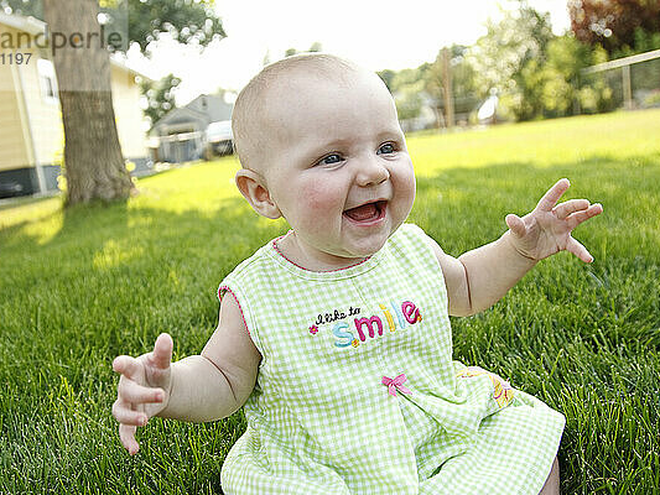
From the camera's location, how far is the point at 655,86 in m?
19.2

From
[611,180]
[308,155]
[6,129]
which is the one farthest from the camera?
[6,129]

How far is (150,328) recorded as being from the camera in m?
2.45

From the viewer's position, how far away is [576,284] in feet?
7.82

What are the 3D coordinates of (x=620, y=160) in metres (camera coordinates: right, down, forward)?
(2.63, -0.79, 5.80)

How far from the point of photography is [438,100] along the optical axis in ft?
171

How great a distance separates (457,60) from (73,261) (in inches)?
2260

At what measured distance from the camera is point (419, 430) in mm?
1329

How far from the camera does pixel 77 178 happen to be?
744 centimetres

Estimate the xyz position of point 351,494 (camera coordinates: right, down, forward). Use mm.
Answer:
(41, 487, 1250)

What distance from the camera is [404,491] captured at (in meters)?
1.22

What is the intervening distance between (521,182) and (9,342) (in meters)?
3.84

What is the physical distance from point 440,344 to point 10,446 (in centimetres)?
118

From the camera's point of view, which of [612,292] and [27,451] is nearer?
[27,451]

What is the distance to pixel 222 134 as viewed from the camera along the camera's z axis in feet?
87.8

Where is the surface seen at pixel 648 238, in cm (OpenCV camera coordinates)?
(136, -4, 274)

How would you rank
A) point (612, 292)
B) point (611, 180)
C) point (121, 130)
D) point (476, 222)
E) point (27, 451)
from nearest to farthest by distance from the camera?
point (27, 451) < point (612, 292) < point (476, 222) < point (611, 180) < point (121, 130)

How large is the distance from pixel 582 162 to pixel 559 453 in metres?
5.13

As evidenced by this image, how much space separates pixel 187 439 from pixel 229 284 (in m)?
0.50

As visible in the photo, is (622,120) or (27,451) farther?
(622,120)

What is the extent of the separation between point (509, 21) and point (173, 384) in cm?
3400

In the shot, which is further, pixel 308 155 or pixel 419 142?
pixel 419 142

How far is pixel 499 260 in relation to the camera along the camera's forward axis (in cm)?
153
